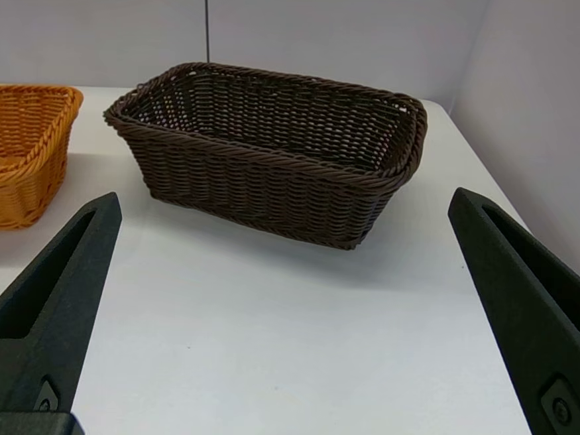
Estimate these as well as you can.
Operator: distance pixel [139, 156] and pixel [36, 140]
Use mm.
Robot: 171
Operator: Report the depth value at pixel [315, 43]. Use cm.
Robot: 65.0
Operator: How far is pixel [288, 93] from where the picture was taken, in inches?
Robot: 19.1
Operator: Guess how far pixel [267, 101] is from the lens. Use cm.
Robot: 49.7
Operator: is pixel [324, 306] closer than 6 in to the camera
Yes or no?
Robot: No
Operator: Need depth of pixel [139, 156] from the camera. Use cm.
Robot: 39.6
